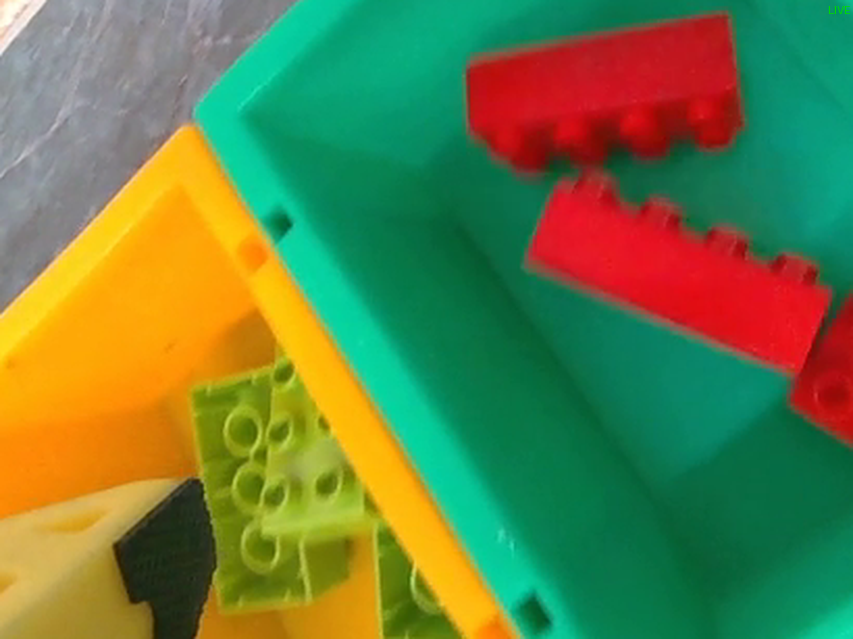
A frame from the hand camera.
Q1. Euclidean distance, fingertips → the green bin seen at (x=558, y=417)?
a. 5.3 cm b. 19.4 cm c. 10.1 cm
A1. c

